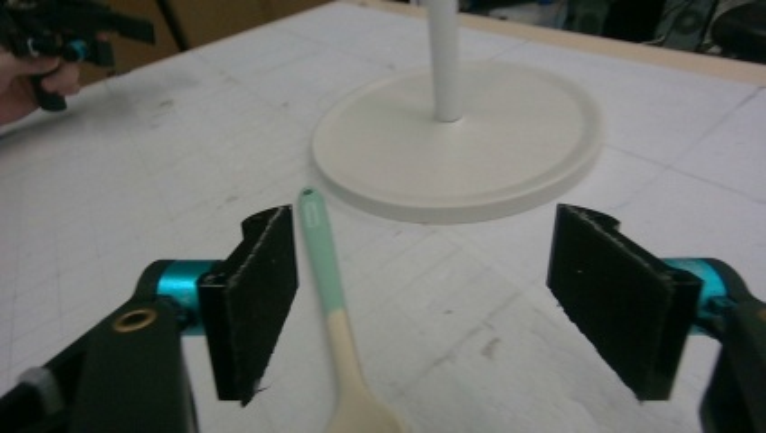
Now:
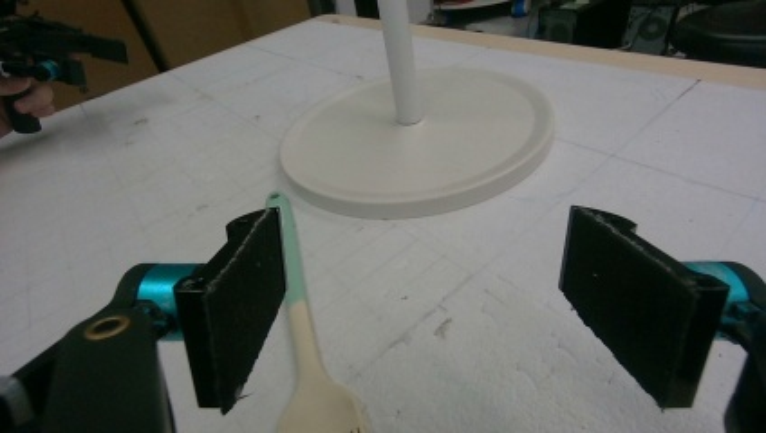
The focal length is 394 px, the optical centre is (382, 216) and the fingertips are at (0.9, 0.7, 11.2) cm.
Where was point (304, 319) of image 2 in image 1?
[343, 329]
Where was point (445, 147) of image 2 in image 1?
[487, 148]
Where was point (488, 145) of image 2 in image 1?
[534, 149]
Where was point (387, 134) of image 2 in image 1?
[424, 131]
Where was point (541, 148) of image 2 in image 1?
[591, 156]
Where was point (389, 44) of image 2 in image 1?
[434, 35]
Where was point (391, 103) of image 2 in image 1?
[429, 98]
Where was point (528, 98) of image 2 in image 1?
[575, 99]
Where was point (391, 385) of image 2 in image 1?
[437, 407]
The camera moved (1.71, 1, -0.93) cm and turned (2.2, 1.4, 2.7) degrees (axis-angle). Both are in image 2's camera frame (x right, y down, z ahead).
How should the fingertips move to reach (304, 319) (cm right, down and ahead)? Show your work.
In image 1: (343, 329)
Lens distortion: small
Without the rotation = (343, 329) rotated by (-2.2, -1.4, -2.7) degrees = (339, 348)
Parallax in x = 339 - 304 = 35 px
Pixels from centre = 339 - 382 = -43 px
Depth = (focal length * move right - pixels from centre * move ahead) / parallax = (394 * 1.71 - (-43) * (-0.93)) / 35 = (673.74 - 39.99) / 35 = 633.75 / 35 = 18.1 cm
Right of the camera = (x - centre x) * depth / focal length = (304 - 382) * 18.1 / 394 = -3.6 cm
Down from the camera = (y - centre y) * depth / focal length = (319 - 216) * 18.1 / 394 = 4.7 cm
Offset = (right, down, depth) - fingertips = (-3.6, 4.7, 18.1) - (0.9, 0.7, 11.2) = (-4.5, 4.0, 6.9) cm
Would closing now pinch that exact spot? no
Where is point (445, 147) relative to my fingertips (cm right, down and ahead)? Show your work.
In image 1: (487, 148)
Lens distortion: small
Without the rotation = (487, 148) rotated by (-2.2, -1.4, -2.7) degrees = (473, 159)
Parallax in x = 473 - 445 = 28 px
Pixels from centre = 473 - 382 = 91 px
Depth = (focal length * move right - pixels from centre * move ahead) / parallax = (394 * 1.71 - 91 * (-0.93)) / 28 = (673.74 - (-84.63)) / 28 = 758.37 / 28 = 27.1 cm
Right of the camera = (x - centre x) * depth / focal length = (445 - 382) * 27.1 / 394 = 4.3 cm
Down from the camera = (y - centre y) * depth / focal length = (147 - 216) * 27.1 / 394 = -4.7 cm
Offset = (right, down, depth) - fingertips = (4.3, -4.7, 27.1) - (0.9, 0.7, 11.2) = (3.4, -5.4, 15.9) cm
Would closing now pinch that exact spot? no
